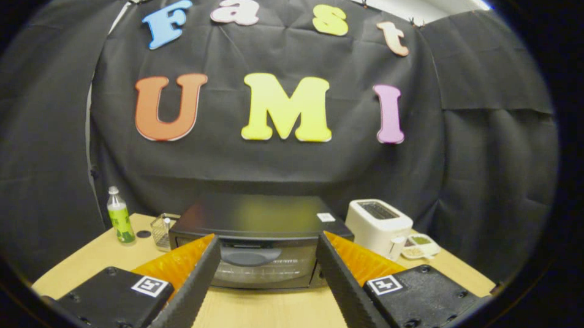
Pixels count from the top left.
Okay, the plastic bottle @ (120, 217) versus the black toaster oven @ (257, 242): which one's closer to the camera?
black toaster oven
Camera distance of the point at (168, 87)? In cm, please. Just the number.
58.1
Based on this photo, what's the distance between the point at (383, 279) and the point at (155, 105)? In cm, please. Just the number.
79.2
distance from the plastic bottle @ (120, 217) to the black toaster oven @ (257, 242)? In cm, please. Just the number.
39.0
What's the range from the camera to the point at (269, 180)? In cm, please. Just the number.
66.0
